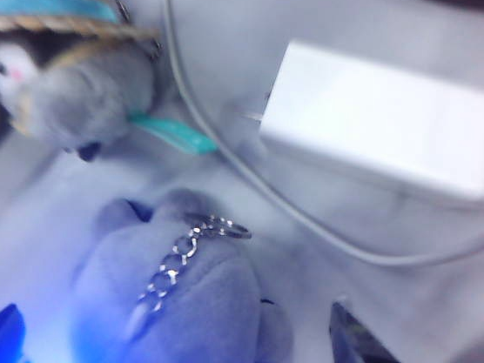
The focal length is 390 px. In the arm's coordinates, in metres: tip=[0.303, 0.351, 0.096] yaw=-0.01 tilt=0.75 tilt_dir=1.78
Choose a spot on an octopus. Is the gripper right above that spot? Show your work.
Octopus: pixel (189, 312)
Where the gripper would land: (186, 298)
Gap right in the picture ≈ 0.000 m
Gap up in the picture ≈ -0.003 m
Picture right, in the arm's axes = (cos(yaw), sin(yaw)) = (cos(-0.01), sin(-0.01)) = (1.000, -0.010)
Picture up, in the arm's axes = (-sin(yaw), cos(yaw)) = (0.010, 1.000)
Move = gap right × picture right + gap up × picture up = 0.000 × (1.000, -0.010) + (-0.003) × (0.010, 1.000) = (0.000, -0.003) m
Goal = tip + move = (0.303, 0.351) + (0.000, -0.003) = (0.303, 0.348) m
Distance to move = √(0.000² + (-0.003)²) = 0.003 m
Lined up (within 0.02 m)? 0.003 < 0.02, so yes
